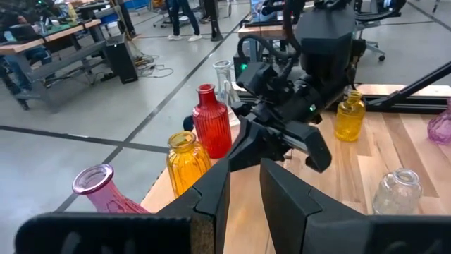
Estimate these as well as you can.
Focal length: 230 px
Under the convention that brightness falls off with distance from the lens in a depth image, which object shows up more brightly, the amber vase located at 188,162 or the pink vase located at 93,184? The pink vase
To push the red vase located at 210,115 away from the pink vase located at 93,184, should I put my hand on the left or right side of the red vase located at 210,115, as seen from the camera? Left
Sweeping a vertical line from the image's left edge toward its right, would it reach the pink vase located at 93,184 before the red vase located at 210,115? Yes
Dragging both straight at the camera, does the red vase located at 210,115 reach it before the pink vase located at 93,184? No
